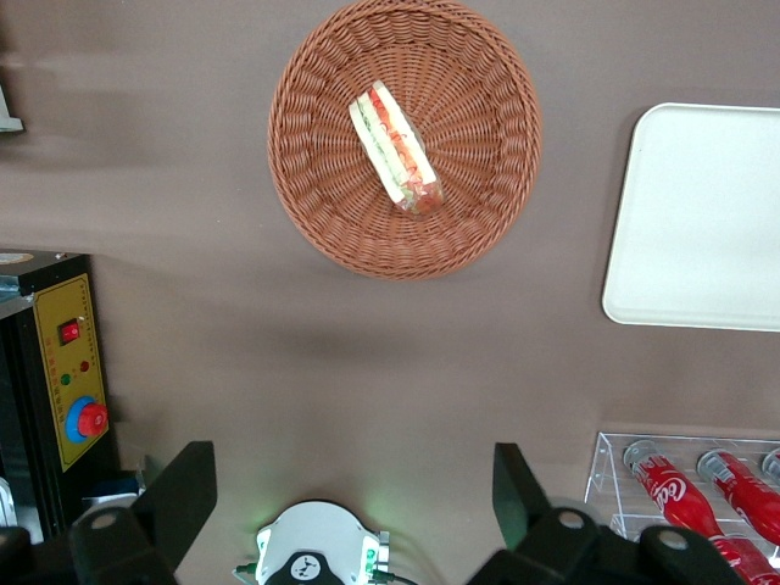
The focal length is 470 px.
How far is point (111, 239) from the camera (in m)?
0.599
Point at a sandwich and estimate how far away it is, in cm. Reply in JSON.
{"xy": [395, 145], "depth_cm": 46.4}
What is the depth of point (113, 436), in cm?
68.7
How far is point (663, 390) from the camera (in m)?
0.647
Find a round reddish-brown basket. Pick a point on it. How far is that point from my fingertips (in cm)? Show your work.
Where the fingertips would meet: at (358, 450), depth ≈ 16.3 cm
Round reddish-brown basket: at (317, 207), depth ≈ 55.5 cm
Forward = object depth - fingertip depth = 55.5 - 16.3 = 39.2 cm
Right of the fingertips ≈ -7.7 cm
Down from the fingertips ≈ -15.9 cm
Total distance = sqrt(forward^2 + right^2 + down^2) = sqrt(39.2^2 + (-7.7)^2 + (-15.9)^2) = 43.0 cm
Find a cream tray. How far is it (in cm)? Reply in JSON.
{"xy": [706, 219], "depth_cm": 57.4}
